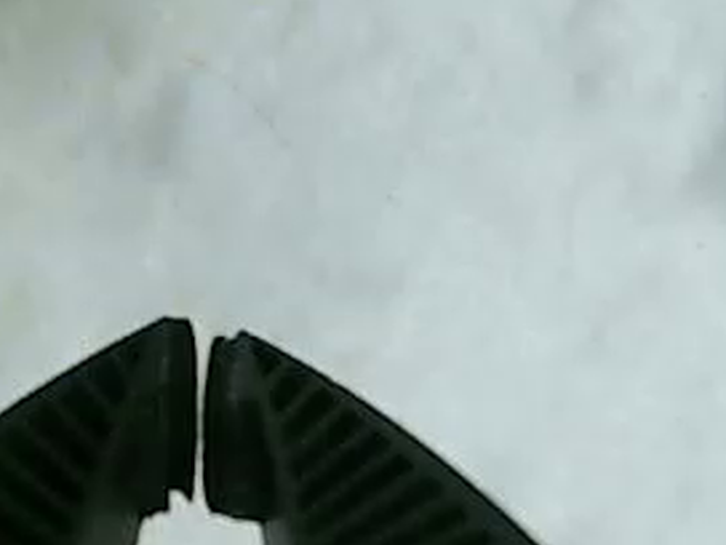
**Question:** Find which of point (409, 148) and point (164, 353) lies farther from the camera.
**Answer:** point (409, 148)

**Question:** which one closer to camera, point (278, 503) or point (44, 92)?
**Answer:** point (278, 503)

**Question:** Point (377, 158) or point (487, 522), which one's closer?
**Answer:** point (487, 522)

